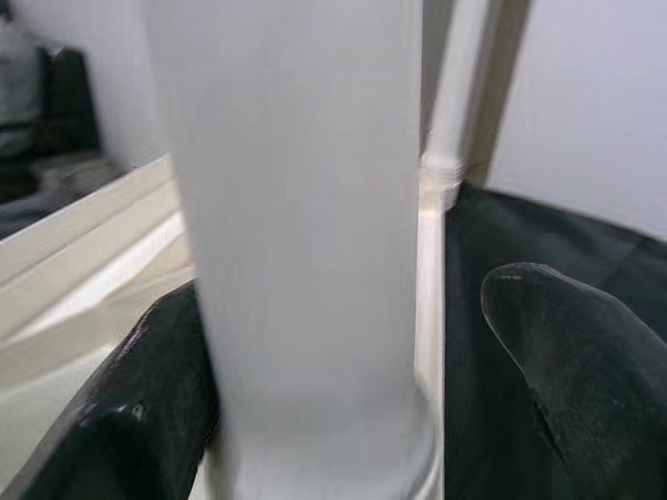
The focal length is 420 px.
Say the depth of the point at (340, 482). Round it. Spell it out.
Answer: Three inches
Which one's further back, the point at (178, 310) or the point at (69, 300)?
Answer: The point at (69, 300)
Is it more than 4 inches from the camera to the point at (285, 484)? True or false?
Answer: False
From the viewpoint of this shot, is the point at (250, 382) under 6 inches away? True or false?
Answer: True
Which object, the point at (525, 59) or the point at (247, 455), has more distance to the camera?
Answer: The point at (525, 59)
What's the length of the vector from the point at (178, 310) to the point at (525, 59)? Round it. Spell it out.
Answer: Twenty inches
